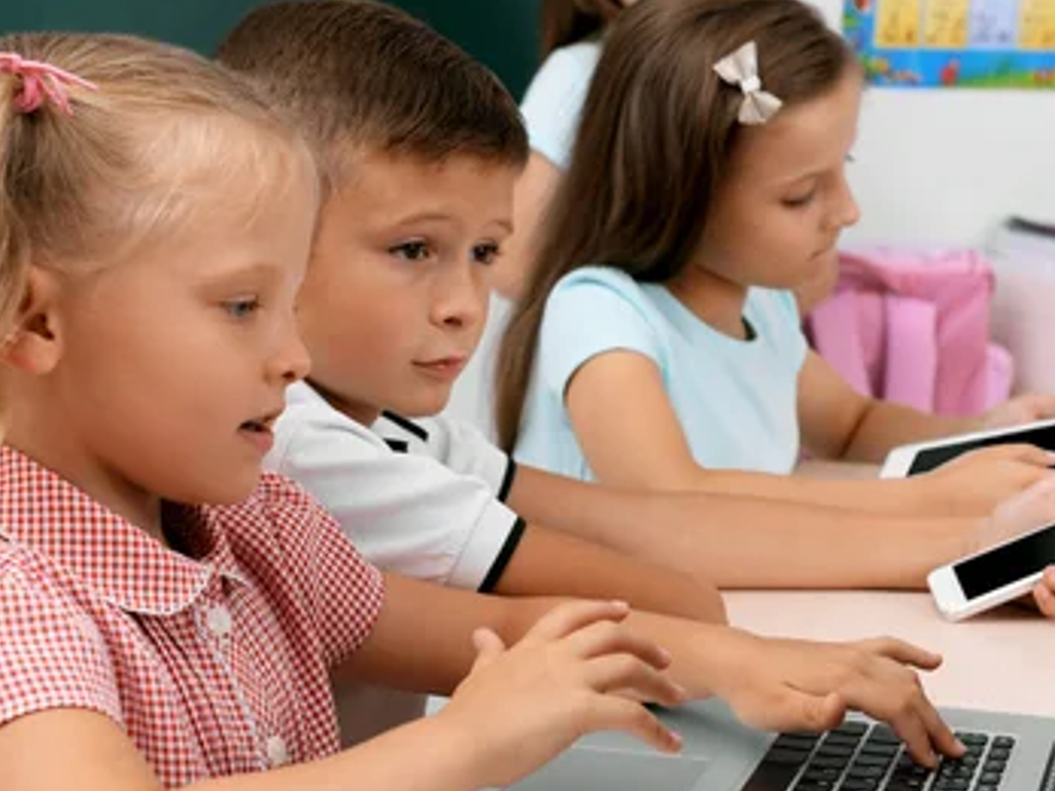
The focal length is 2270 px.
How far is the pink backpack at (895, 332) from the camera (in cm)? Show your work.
Opposite edges: (804, 329), (991, 329)
True size ≈ 25.2 cm
Size in the image = 991 - 804 = 187 px
Distance from the camera = focal length × true size / size in the image = 2270 × 25.2 / 187 = 305.9 cm
